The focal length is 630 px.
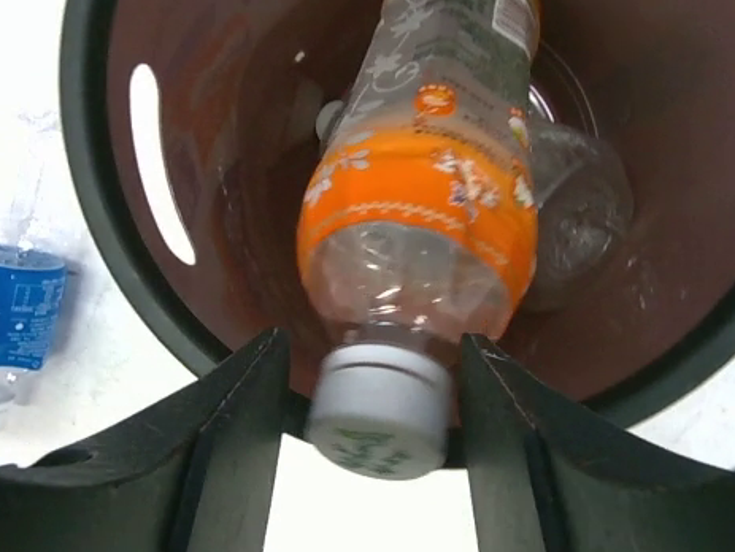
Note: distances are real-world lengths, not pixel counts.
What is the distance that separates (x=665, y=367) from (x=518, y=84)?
89mm

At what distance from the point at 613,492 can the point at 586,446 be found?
0.100ft

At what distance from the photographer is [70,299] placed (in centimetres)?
42.5

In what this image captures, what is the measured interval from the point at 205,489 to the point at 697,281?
15.3 centimetres

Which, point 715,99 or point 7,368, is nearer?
point 715,99

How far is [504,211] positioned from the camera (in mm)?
146

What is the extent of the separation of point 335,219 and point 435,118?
36 mm

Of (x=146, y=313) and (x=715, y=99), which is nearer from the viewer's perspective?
(x=146, y=313)

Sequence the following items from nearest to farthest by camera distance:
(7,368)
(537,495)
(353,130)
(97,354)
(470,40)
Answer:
(537,495) < (353,130) < (470,40) < (7,368) < (97,354)

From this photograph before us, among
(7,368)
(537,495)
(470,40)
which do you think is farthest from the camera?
(7,368)

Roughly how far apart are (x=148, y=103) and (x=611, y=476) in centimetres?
16.0

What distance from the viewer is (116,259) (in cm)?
16.1

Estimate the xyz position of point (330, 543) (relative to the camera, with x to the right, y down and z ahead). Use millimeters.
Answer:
(-24, 178, 418)

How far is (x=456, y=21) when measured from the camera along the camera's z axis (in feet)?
0.590

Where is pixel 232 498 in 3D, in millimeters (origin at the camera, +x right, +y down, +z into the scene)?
(-21, 35, 98)

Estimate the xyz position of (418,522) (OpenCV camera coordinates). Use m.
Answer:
(0.033, 0.162, 0.410)

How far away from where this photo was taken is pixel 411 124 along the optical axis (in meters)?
0.150

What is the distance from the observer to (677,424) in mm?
387

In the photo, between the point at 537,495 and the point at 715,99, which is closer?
the point at 537,495

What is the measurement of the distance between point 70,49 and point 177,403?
11.0 centimetres

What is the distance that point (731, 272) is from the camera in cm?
16.8

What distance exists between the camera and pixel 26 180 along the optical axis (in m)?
0.421

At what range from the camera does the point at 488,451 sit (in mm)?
104
